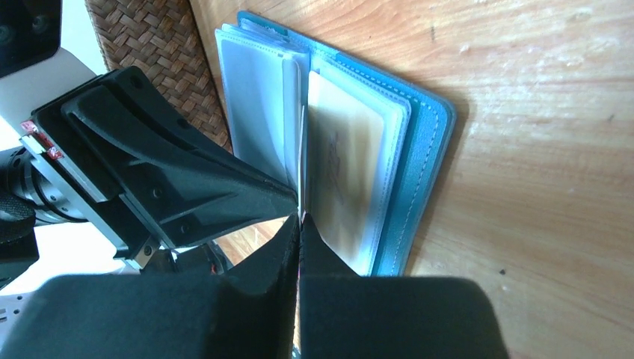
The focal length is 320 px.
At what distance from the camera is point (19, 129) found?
0.142 m

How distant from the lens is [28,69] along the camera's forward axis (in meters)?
0.152

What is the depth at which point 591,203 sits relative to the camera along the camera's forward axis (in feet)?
0.238

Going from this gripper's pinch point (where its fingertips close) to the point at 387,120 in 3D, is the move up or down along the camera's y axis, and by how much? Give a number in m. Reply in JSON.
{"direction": "up", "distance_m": 0.038}

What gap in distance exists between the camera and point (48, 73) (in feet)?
0.517

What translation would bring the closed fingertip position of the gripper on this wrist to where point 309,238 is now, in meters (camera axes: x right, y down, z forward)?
(0.005, 0.001, -0.041)

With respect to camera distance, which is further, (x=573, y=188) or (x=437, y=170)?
(x=437, y=170)

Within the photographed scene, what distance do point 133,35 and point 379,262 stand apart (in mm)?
268

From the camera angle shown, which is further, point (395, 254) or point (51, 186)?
point (51, 186)

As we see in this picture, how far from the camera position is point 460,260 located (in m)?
0.110

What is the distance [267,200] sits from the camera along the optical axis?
18.5 centimetres

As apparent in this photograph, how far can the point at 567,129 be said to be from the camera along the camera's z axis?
72mm

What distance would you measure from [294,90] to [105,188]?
4.24 inches

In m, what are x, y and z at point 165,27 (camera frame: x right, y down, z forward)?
(-0.129, -0.130, 0.276)

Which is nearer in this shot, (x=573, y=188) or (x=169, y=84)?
(x=573, y=188)

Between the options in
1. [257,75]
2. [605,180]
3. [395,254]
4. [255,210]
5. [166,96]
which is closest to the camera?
[605,180]

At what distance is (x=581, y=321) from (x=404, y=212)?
5.6cm

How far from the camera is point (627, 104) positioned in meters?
0.063

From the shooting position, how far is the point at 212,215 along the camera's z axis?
0.192 meters

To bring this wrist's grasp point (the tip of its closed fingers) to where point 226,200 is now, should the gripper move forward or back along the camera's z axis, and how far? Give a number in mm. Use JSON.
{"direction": "forward", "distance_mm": 36}

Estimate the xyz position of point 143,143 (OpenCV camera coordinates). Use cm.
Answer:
(-8.6, -1.7, 16.2)

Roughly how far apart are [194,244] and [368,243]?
11.0cm

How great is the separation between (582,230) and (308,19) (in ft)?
0.416

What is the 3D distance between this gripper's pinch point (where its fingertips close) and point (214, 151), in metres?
0.072

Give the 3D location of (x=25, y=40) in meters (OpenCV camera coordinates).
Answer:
(-0.131, -0.062, 0.144)

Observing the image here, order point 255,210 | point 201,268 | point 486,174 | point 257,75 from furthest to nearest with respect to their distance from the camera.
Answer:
point 201,268 → point 255,210 → point 257,75 → point 486,174

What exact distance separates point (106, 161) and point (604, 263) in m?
0.194
